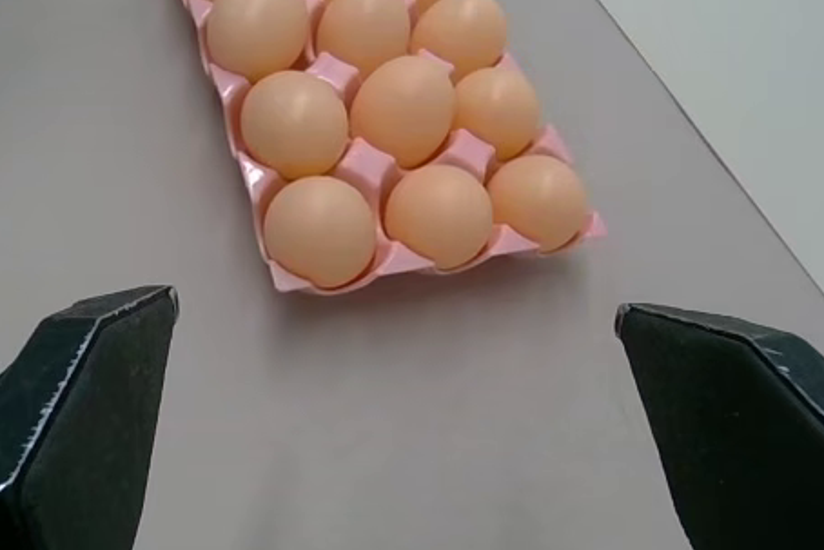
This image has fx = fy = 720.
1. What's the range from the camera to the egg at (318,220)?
approximately 24 cm
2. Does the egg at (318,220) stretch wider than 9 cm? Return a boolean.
false
